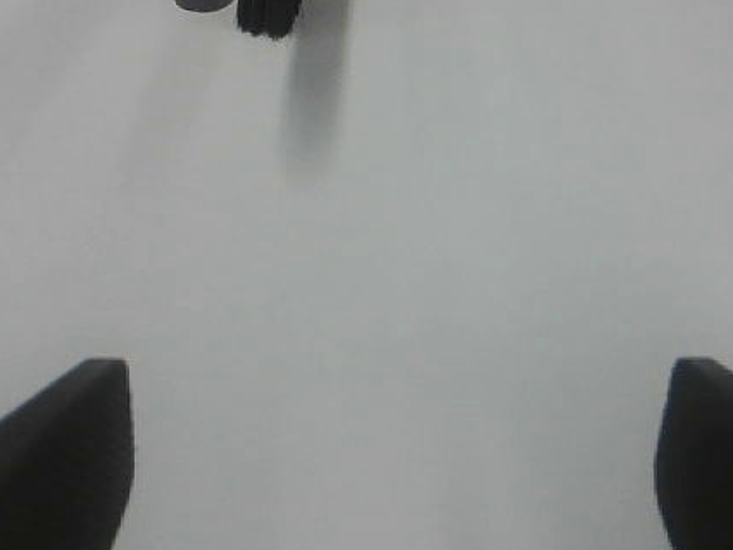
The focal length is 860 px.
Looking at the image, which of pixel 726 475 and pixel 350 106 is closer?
pixel 726 475

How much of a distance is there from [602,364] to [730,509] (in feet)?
0.977

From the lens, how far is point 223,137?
46.8 cm

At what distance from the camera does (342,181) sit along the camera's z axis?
451mm

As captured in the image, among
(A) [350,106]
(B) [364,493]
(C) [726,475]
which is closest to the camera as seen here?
(C) [726,475]

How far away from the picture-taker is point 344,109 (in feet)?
1.585

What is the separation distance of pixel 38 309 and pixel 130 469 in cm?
30.6

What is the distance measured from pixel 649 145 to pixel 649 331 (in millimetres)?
122

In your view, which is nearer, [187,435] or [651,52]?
[187,435]

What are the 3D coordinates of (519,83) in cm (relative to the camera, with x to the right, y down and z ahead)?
(9.0, -11.3, 49.8)

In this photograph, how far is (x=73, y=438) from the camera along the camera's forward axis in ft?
0.333

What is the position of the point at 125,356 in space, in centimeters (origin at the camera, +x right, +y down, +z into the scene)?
(-10.6, 3.5, 39.2)

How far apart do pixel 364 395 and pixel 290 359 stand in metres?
0.037

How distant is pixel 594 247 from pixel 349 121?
15.1 cm

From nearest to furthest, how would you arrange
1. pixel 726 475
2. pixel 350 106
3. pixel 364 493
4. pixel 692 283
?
pixel 726 475 → pixel 364 493 → pixel 692 283 → pixel 350 106

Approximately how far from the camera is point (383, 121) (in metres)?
0.477

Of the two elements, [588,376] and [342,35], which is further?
[342,35]

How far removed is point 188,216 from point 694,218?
0.850 feet

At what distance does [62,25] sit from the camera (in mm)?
520

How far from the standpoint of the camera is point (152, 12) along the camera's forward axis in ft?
1.736

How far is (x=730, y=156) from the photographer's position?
1.533 ft

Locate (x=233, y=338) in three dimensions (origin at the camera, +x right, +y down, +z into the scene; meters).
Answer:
(-0.060, 0.028, 0.397)

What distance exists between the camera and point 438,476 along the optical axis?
361 millimetres
